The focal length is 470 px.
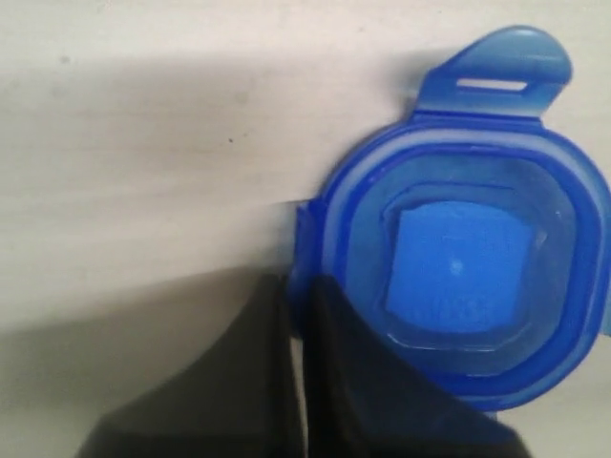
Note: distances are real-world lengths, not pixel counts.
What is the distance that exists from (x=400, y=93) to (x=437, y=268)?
0.159 ft

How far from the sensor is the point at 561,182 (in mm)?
127

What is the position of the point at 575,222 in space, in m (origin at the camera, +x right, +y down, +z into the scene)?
(0.075, 0.004, 0.131)

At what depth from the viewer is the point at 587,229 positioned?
0.130m

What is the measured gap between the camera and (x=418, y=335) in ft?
0.438

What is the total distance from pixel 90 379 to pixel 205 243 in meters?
0.045

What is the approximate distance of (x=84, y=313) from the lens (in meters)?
0.117

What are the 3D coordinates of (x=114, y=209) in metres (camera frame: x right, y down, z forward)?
(-0.046, 0.000, 0.114)

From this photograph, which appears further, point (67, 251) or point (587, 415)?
point (587, 415)

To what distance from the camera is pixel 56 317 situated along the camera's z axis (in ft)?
0.382

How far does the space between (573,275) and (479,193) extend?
38 millimetres

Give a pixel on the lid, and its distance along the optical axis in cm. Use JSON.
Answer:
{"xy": [459, 268], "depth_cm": 13.1}

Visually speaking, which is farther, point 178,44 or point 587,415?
point 587,415

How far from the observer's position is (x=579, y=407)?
148 mm

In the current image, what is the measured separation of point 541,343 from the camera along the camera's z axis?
0.138 m

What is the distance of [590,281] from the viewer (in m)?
0.133
